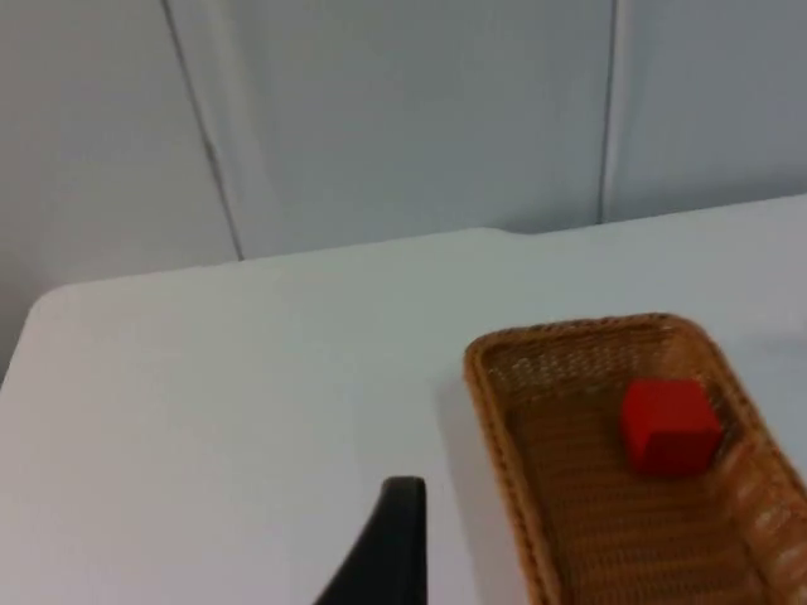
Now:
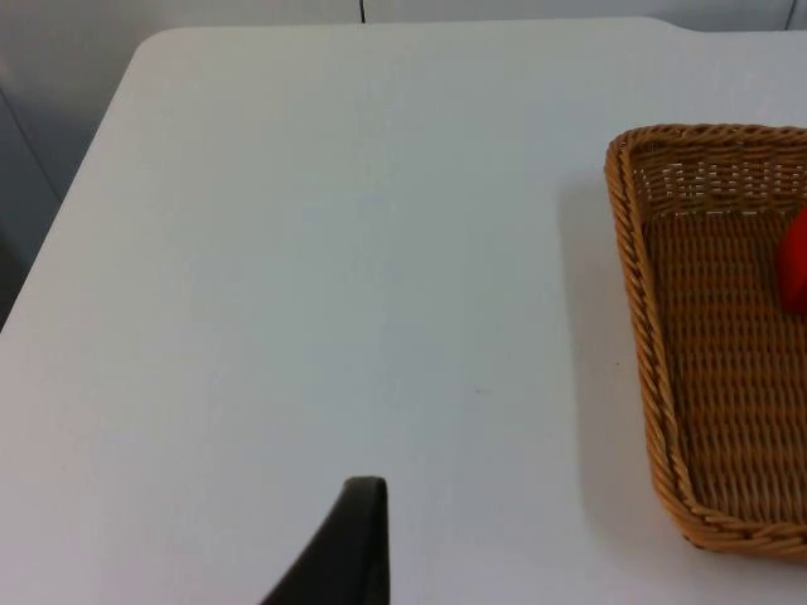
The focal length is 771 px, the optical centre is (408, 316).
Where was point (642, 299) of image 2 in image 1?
[510, 489]
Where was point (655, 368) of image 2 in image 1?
[530, 552]
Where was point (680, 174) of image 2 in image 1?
[528, 367]
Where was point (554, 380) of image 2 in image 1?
[452, 573]
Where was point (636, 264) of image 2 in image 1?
[500, 456]
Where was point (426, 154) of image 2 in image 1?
[311, 375]
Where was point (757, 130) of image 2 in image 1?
[582, 323]
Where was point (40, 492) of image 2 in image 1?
out of view
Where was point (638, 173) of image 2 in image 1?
[494, 371]
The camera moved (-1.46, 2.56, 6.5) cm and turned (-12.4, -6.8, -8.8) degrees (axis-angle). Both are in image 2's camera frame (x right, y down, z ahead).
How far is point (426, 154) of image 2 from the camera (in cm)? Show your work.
Match in image 1: (311, 375)
Lens distortion: small
With the camera's turn undone = (311, 375) rotated by (12.4, 6.8, 8.8) degrees = (408, 199)
Shift in y = 199 - 154 = 45 px
Pixels from centre = 199 - 316 = -117 px
Depth = (focal length * move down - pixels from centre * move ahead) / shift = (771 * 2.56 - (-117) * 6.5) / 45 = (1973.76 - (-760.5)) / 45 = 2734.26 / 45 = 60.8 cm
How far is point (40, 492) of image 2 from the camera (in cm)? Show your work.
Match in image 1: out of view, so can't triangulate
Depth: about 43.5 cm
